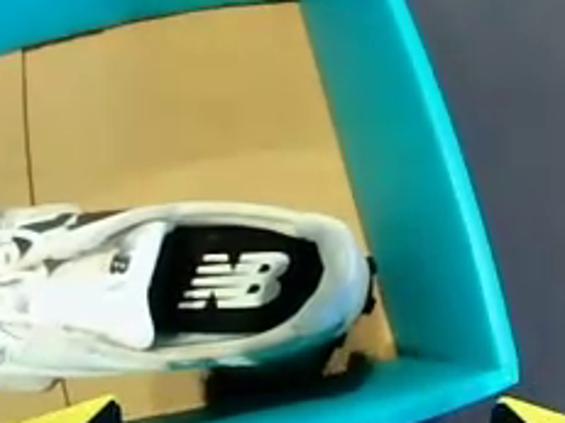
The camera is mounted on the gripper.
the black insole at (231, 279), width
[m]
0.044 m
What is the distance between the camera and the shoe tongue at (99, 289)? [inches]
7.8 in
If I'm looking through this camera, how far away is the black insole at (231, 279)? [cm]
20.8 cm
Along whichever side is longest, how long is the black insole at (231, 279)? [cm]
6.8 cm
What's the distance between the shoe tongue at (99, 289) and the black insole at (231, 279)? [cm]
5.5 cm
